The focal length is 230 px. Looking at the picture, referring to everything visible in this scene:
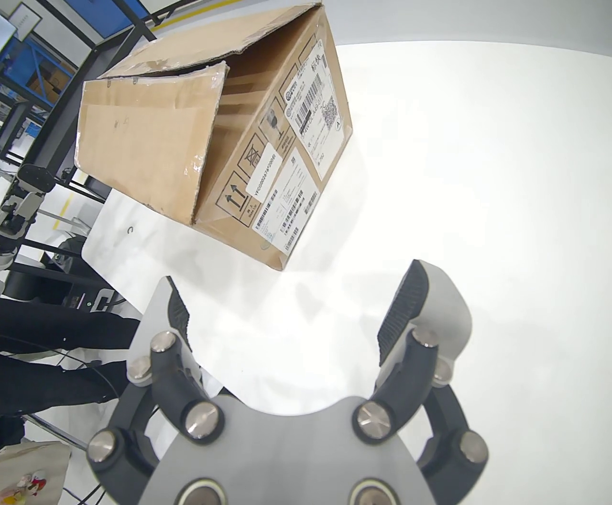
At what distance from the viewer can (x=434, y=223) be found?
267mm

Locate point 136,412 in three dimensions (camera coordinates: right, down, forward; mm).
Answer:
(-50, 50, 68)

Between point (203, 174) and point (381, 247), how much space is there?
21.2cm

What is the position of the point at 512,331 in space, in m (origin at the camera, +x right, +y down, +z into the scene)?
(0.207, 0.081, 0.211)

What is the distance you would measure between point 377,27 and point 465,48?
4.631 feet

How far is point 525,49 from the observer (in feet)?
0.901

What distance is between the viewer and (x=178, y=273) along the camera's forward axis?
0.403 m

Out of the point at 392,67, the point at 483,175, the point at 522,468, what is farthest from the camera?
the point at 392,67

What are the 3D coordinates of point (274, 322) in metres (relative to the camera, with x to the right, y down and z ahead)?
(-0.034, 0.100, 0.310)

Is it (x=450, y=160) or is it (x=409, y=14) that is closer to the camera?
(x=450, y=160)

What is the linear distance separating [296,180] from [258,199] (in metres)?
0.065

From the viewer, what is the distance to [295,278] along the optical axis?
317 millimetres

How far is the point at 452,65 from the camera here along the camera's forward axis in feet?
1.024

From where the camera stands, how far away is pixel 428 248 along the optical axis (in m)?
0.262

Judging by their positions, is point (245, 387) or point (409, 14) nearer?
point (245, 387)

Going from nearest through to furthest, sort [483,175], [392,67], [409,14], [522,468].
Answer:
[522,468] < [483,175] < [392,67] < [409,14]

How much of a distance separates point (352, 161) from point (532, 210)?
0.219m

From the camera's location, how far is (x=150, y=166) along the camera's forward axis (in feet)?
0.693

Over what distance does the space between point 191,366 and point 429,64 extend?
46.7 cm

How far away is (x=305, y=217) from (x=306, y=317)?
13.5 centimetres

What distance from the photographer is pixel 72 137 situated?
58.7 cm

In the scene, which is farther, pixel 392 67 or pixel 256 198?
pixel 392 67

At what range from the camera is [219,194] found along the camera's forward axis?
20.1 cm
